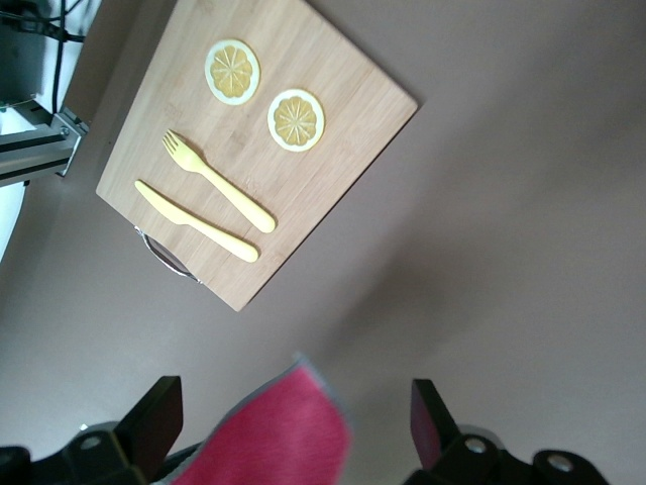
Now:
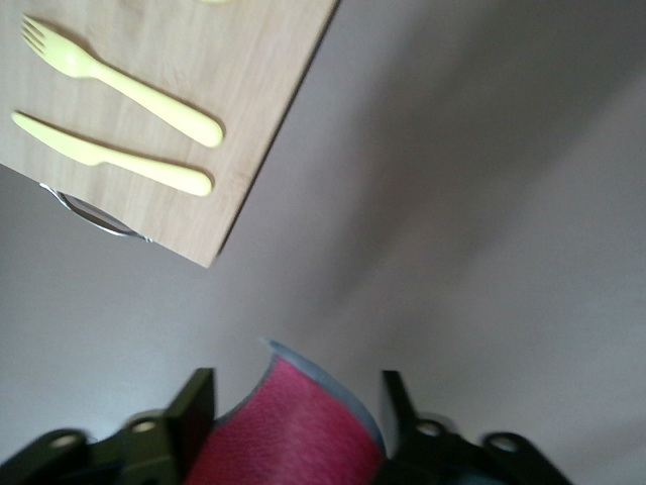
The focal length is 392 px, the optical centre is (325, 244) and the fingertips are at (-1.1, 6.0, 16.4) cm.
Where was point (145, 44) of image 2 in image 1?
[240, 162]
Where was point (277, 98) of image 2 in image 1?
[316, 213]
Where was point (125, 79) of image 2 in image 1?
[220, 178]
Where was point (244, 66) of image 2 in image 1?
[300, 189]
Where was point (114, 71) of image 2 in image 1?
[214, 172]
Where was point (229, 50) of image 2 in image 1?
[293, 178]
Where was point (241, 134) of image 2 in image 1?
[287, 229]
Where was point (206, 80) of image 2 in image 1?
[273, 191]
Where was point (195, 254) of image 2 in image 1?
[231, 299]
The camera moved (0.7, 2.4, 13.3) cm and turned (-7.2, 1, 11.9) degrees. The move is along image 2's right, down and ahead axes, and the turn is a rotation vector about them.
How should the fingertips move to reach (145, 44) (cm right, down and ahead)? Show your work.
Match in image 1: (240, 162)
Lens distortion: small
With the camera's turn undone = (240, 162) rotated by (7.2, -1, -11.9) degrees = (209, 130)
Parallax in y = 130 - 44 = 86 px
Pixels from centre = 130 - 244 = -114 px
Depth = (focal length · move down - pixels from centre · move ahead) / parallax = (392 · 2.4 - (-114) · 13.3) / 86 = (940.8 - (-1516.2)) / 86 = 2457 / 86 = 28.6 cm
Right of the camera ≈ -13.3 cm
Down from the camera ≈ -14.7 cm
From the fingertips = (right, down, depth) - fingertips = (-13.3, -14.7, 28.6) - (-1.1, 6.0, 16.4) = (-12.2, -20.7, 12.2) cm
If I closed now, would that point be between the fingertips? no
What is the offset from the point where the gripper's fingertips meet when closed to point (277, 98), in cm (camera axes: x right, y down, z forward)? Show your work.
Match in image 1: (316, 213)
Lens distortion: small
With the camera's turn undone = (316, 213) rotated by (7.2, -1, -11.9) degrees = (297, 166)
Parallax in y = 166 - 98 = 68 px
Pixels from centre = 166 - 244 = -78 px
Depth = (focal length · move down - pixels from centre · move ahead) / parallax = (392 · 2.4 - (-78) · 13.3) / 68 = (940.8 - (-1037.4)) / 68 = 1978.2 / 68 = 29.1 cm
Right of the camera = (x - centre x) · depth / focal length = (277 - 325) · 29.1 / 392 = -3.6 cm
Down from the camera = (y - centre y) · depth / focal length = (98 - 244) · 29.1 / 392 = -10.8 cm
From the fingertips = (right, down, depth) - fingertips = (-3.6, -10.8, 29.1) - (-1.1, 6.0, 16.4) = (-2.5, -16.8, 12.7) cm
If I closed now, would that point be between the fingertips? no
